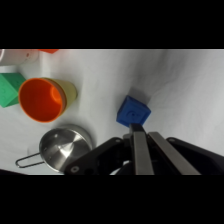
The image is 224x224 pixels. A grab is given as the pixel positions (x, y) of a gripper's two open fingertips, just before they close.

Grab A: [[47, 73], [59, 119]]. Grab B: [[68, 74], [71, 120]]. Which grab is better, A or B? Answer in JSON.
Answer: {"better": "A", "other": "slips"}

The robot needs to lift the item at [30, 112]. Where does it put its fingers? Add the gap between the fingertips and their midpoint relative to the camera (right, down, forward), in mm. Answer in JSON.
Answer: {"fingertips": [[47, 75], [64, 115]], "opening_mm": 90, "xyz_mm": [-123, -37, 263]}

